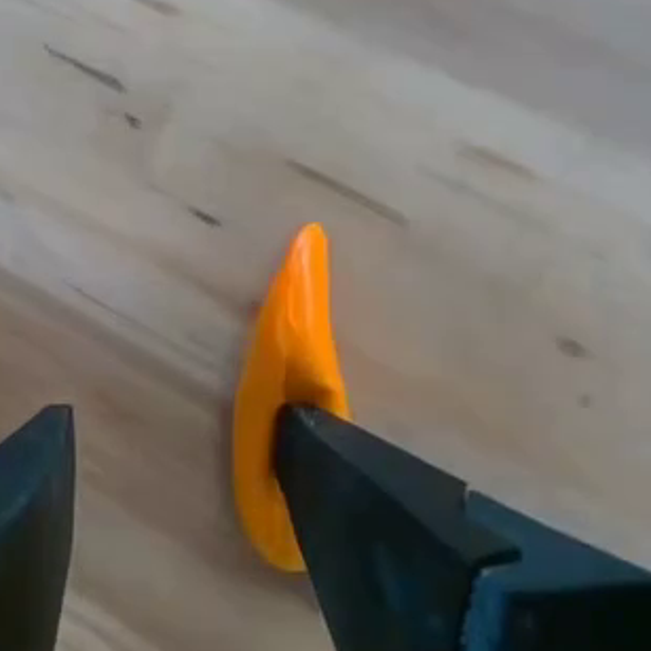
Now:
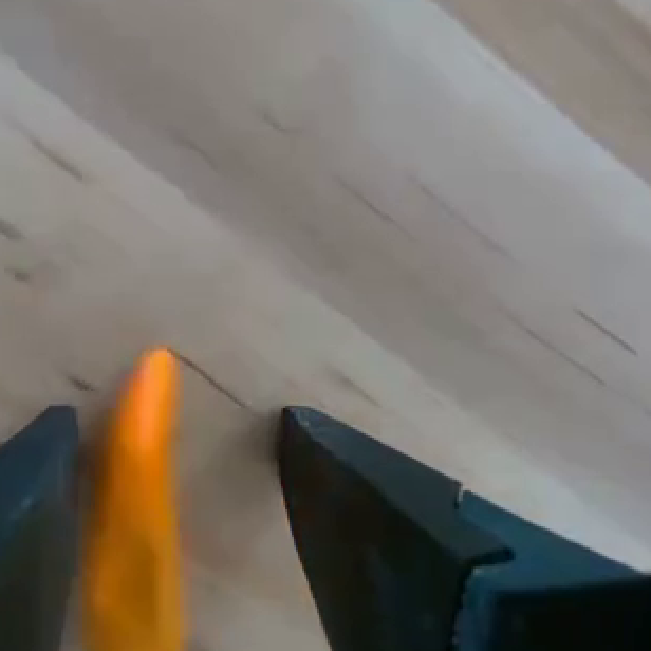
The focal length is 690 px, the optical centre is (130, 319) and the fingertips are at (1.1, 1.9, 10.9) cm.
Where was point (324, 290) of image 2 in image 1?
[450, 62]
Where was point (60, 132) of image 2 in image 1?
out of view
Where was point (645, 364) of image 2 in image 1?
out of view
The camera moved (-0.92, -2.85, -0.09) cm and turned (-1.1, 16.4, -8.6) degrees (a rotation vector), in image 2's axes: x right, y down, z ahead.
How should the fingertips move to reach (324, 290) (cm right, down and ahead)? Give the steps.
Match in image 1: (450, 62)
Lens distortion: small
Without the rotation = (450, 62) rotated by (1.1, -16.4, 8.6) degrees = (267, 103)
Disparity in y = 103 − 290 = -187 px
Pixels from centre = 103 − 319 = -216 px
Depth = (focal length × move down − pixels from centre × move ahead) ÷ disparity = (690 × (-2.85) − (-216) × (-0.09)) ÷ (-187) = (-1966.5 − 19.44) ÷ (-187) = -1985.94 ÷ (-187) = 10.6 cm
Right of the camera = (x − centre x) × depth ÷ focal length = (324 − 130) × 10.6 ÷ 690 = 3.0 cm
Down from the camera = (y − centre y) × depth ÷ focal length = (290 − 319) × 10.6 ÷ 690 = -0.4 cm
Offset = (right, down, depth) − fingertips = (3.0, -0.4, 10.6) − (1.1, 1.9, 10.9) = (1.9, -2.3, -0.3) cm
Would closing now pinch that exact spot? no
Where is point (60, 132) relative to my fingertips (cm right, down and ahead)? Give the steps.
Match in image 1: out of view, so can't triangulate
Estimated depth ≈ 10.1 cm
Right of the camera = (x − centre x) × depth ÷ focal length = (60 − 130) × 10.1 ÷ 690 = -1.0 cm
Down from the camera = (y − centre y) × depth ÷ focal length = (132 − 319) × 10.1 ÷ 690 = -2.7 cm
Offset = (right, down, depth) − fingertips = (-1.0, -2.7, 10.1) − (1.1, 1.9, 10.9) = (-2.1, -4.6, -0.8) cm
Would closing now pinch that exact spot? no
